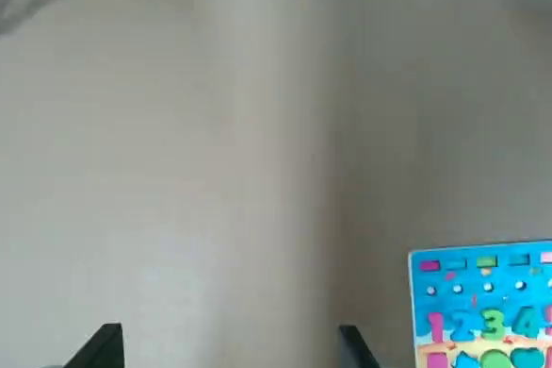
> Along the viewing direction, how far away is the board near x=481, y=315?
About 46.2 cm
> Find the left/right offset of the board relative to the tips of the gripper.
Right by 29.6 cm
